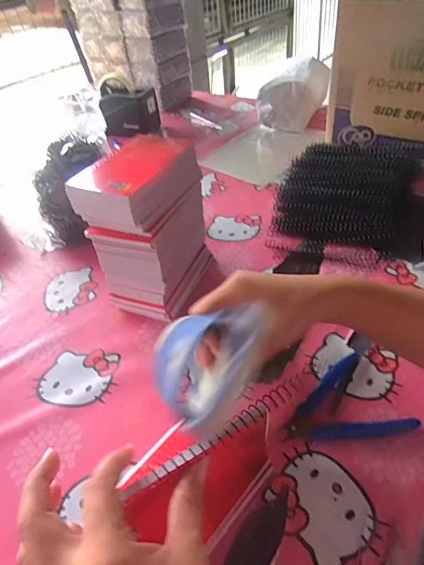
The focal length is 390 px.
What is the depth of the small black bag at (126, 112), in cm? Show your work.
Opposite edges: (103, 117), (158, 108)
Real size across the view ~ 13.2 cm
Size in the image = sqrt((158 - 103)**2 + (117 - 108)**2) = 56 px
Distance from the camera = focal length * real size / size in the image = 390 * 13.2 / 56 = 91.9 cm
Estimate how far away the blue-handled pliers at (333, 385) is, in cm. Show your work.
Opposite edges: (287, 423), (421, 422)
Real size across the view ~ 12.8 cm
Size in the image = sqrt((421 - 287)**2 + (423 - 422)**2) = 134 px
Distance from the camera = focal length * real size / size in the image = 390 * 12.8 / 134 = 37.3 cm
